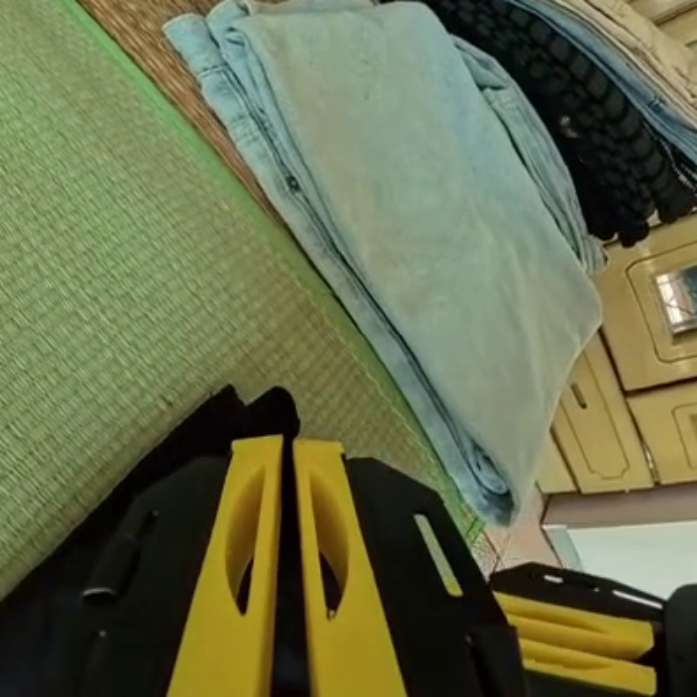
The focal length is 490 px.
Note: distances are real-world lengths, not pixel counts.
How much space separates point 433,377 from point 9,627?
1.067ft

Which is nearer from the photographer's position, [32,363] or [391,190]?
[32,363]

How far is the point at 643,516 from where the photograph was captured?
5.121 feet

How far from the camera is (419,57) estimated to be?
46.9 cm

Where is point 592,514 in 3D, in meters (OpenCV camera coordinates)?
(0.959, 0.591, 1.729)

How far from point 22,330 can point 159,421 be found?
0.091m

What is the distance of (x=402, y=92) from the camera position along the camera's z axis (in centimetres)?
44.1

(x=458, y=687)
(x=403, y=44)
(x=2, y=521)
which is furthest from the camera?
(x=403, y=44)

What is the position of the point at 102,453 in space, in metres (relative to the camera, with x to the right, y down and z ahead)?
(-0.128, 0.051, 0.234)

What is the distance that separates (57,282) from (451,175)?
0.362 m

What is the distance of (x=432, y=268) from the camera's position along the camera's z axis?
417mm

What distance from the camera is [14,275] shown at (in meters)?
0.232

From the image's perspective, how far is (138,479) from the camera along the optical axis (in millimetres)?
230

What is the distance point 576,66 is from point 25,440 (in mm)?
697

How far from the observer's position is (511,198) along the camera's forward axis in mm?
534

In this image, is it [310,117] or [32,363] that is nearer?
[32,363]

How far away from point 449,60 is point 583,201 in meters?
0.317

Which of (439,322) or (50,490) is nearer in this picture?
(50,490)

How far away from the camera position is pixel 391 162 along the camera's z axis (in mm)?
414

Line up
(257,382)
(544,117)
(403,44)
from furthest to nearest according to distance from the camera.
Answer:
1. (544,117)
2. (403,44)
3. (257,382)

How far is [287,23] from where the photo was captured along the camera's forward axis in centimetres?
35.9

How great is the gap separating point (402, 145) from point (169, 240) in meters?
0.229

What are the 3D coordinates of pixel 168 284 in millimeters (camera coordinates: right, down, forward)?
(-108, -42, 293)
